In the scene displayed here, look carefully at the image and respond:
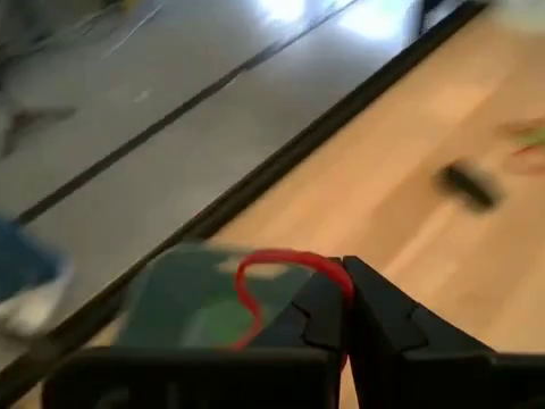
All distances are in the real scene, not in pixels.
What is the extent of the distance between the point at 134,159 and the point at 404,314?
1613 millimetres

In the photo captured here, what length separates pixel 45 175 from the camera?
5.033ft

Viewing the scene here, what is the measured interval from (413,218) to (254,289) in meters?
0.168

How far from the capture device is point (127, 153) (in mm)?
1576

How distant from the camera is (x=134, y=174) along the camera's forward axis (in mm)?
1500

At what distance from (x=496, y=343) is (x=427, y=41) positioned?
1.304 feet

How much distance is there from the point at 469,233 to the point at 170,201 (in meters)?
1.204

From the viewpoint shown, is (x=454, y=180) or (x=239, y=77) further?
(x=239, y=77)

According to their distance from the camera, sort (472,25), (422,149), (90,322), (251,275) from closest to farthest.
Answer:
(251,275)
(90,322)
(422,149)
(472,25)

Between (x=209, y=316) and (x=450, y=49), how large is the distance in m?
0.466

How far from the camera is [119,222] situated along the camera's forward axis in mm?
1364

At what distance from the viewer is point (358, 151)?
409mm

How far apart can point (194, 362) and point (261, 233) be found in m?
0.329

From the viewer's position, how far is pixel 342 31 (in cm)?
195.6

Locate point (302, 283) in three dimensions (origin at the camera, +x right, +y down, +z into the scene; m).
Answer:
(0.023, 0.058, 0.271)

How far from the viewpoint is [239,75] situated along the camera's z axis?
183.3cm

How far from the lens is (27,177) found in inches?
60.56

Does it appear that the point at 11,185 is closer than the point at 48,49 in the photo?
Yes

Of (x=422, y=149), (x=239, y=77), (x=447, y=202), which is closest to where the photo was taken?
(x=447, y=202)

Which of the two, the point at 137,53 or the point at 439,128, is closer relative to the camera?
the point at 439,128

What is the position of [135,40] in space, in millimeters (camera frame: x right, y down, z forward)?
(-753, -907, 2079)

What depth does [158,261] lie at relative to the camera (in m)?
0.271

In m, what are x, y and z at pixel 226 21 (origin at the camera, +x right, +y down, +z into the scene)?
(-0.259, -1.043, 2.112)
